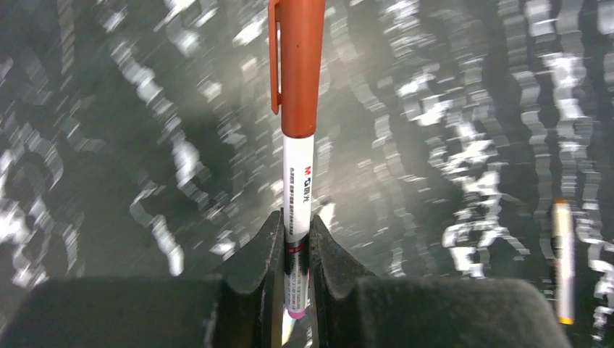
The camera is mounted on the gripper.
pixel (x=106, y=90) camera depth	20 cm
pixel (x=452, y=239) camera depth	28 cm
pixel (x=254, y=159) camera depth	23 cm
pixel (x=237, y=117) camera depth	22 cm
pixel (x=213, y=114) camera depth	22 cm
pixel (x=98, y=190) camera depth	21 cm
